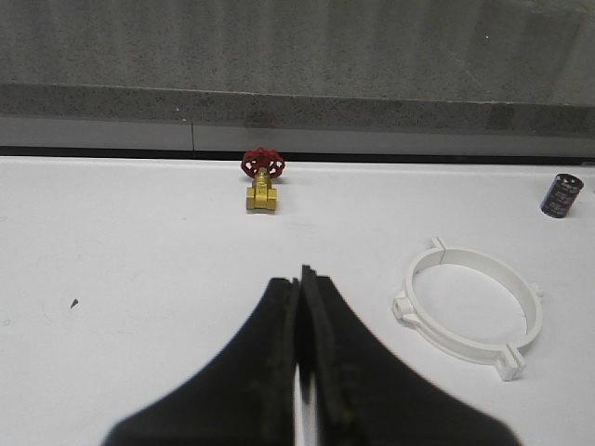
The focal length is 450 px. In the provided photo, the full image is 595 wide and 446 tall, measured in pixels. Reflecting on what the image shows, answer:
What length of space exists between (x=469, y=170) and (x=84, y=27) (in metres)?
0.566

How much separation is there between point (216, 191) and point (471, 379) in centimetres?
32.9

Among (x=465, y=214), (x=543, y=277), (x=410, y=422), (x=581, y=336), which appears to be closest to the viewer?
(x=410, y=422)

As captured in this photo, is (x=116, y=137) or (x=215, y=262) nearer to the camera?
(x=215, y=262)

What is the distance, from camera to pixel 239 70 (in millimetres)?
582

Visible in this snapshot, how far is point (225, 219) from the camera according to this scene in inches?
19.76

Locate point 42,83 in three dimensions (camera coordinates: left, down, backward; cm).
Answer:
(28.3, -13.2, -50.9)

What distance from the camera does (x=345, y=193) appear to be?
55.6cm

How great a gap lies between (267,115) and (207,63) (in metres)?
0.113

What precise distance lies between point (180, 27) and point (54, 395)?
1.666 ft

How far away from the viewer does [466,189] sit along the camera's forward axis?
0.579 m

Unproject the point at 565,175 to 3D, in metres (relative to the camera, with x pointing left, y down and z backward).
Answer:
(-0.303, -0.031, -0.521)

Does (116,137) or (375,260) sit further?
(116,137)

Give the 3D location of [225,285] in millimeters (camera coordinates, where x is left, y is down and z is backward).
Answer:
(69, 78, -429)

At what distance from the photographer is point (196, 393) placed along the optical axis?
0.220 ft

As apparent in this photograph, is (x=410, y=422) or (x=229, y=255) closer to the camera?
(x=410, y=422)

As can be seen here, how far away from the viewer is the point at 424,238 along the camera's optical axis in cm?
50.3

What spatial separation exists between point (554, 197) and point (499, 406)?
0.273m

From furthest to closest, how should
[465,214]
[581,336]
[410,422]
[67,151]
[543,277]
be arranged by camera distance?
[67,151], [465,214], [543,277], [581,336], [410,422]

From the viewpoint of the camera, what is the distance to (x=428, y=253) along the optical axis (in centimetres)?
45.9

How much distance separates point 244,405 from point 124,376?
0.330 m

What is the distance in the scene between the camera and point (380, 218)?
0.524 m

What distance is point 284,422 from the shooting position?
0.210 feet
